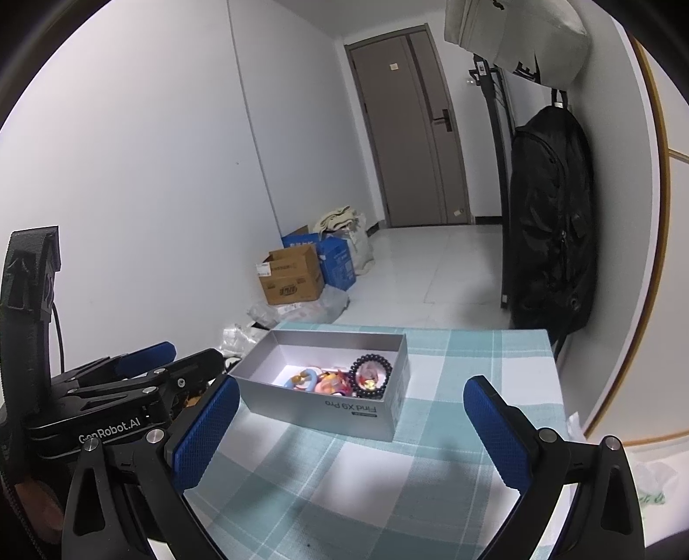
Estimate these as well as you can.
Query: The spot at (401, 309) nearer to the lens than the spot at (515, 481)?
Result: No.
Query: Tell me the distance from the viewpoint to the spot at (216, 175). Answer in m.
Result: About 1.07 m.
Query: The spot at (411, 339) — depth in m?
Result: About 0.36 m.
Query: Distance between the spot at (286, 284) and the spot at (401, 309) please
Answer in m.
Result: About 0.55 m.
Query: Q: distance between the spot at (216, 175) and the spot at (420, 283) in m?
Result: About 1.18 m.
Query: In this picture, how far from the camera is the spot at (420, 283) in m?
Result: About 1.44 m.
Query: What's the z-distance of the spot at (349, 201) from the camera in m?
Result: About 2.18 m.
